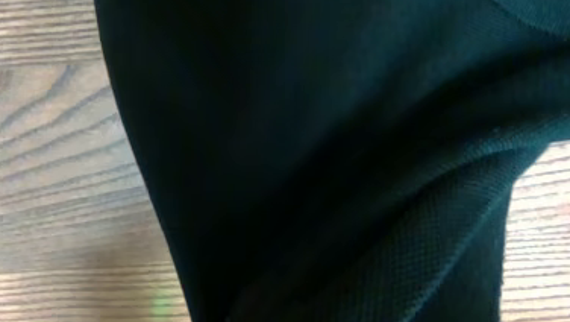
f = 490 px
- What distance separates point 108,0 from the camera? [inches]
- 7.5 inches
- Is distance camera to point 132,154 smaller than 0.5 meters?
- yep
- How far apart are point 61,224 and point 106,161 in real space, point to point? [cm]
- 5.0 centimeters
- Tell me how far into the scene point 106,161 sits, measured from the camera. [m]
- 0.235 meters
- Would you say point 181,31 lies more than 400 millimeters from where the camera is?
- nope
